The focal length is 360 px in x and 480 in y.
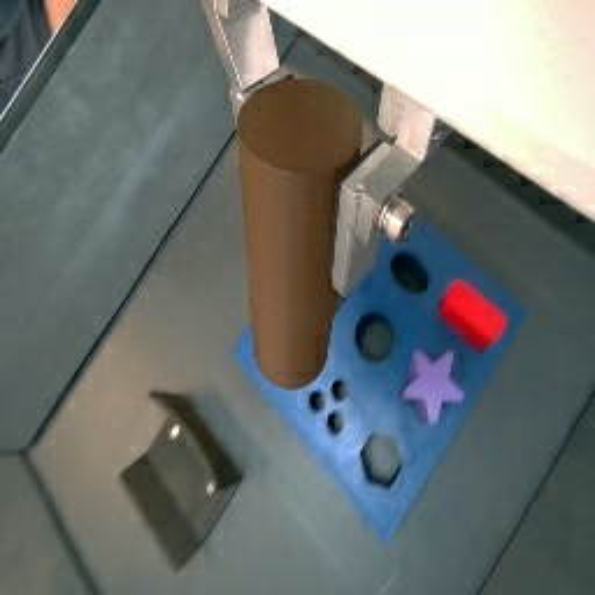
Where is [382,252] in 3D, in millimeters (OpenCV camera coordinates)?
(104, -39, 413)

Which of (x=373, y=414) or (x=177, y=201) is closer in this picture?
(x=373, y=414)

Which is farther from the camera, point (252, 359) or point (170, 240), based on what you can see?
point (170, 240)

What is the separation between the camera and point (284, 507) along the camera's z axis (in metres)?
0.439

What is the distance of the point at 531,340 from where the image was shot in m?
0.404

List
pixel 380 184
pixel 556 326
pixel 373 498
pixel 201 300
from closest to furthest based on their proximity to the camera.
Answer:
pixel 380 184 < pixel 373 498 < pixel 556 326 < pixel 201 300

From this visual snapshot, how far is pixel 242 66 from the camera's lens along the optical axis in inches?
5.13

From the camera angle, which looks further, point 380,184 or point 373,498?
point 373,498

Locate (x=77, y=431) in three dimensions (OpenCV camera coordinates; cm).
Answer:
(-31.5, 14.8, 53.1)

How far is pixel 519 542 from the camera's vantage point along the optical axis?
1.193 feet

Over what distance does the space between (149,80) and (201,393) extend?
0.333m

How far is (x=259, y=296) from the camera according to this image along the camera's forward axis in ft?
0.496

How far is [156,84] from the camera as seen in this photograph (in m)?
0.503

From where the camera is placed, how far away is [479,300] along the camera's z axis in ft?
1.084

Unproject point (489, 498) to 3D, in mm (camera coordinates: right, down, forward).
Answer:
(214, 163, 387)

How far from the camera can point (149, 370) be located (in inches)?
20.39

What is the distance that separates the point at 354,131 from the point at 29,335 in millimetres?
561

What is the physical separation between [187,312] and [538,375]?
441 mm

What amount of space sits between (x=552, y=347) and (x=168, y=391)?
476 mm

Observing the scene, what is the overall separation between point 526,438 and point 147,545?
0.471m

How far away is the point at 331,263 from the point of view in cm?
13.7

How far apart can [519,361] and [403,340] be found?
5.39 inches

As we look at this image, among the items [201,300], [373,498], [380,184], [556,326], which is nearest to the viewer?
[380,184]
